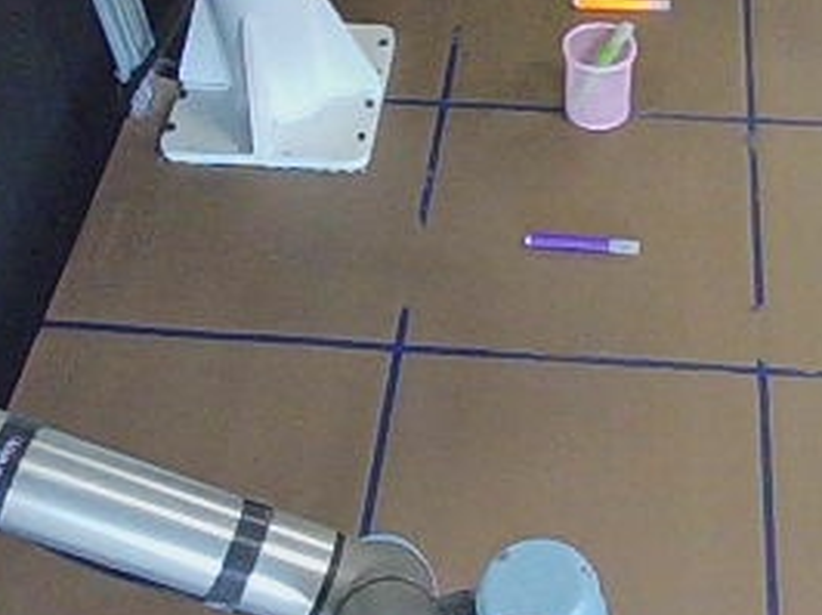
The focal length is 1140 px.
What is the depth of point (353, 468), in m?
1.167
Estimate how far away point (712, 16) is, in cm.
158.4
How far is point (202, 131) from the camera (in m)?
1.430
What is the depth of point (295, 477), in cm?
115.9
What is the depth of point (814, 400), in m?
1.219
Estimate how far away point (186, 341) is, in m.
1.262
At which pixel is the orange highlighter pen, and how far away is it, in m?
(585, 1), 1.599 m
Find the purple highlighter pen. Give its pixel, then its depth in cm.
(613, 245), 133.6 cm
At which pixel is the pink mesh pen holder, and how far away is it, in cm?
(601, 100), 143.9 cm
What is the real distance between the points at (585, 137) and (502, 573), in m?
0.875
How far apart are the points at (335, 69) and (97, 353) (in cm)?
47.1
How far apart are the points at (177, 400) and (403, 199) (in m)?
0.367
